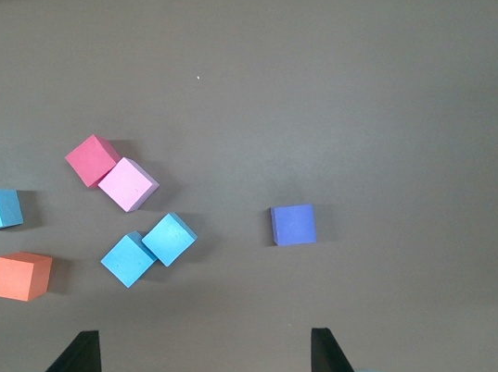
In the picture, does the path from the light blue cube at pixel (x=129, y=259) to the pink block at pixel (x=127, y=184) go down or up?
up

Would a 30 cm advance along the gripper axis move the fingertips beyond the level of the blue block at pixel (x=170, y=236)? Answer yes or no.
no

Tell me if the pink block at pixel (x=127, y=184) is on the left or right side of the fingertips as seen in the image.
left

